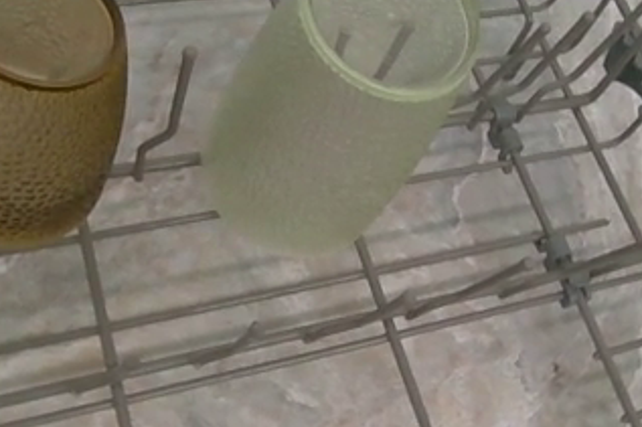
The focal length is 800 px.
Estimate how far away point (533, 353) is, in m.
0.370
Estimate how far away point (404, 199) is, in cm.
39.3
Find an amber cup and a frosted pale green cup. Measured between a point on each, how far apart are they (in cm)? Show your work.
Amber cup: at (7, 98), depth ≈ 21.3 cm
Frosted pale green cup: at (341, 88), depth ≈ 22.9 cm
Offset in the image plane ≈ 9.0 cm
Depth offset = 22.9 − 21.3 = 1.6 cm
Total distance = √(offset in the image plane² + depth offset²) = √(9.0² + 1.6²) = 9.1 cm
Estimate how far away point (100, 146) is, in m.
0.246
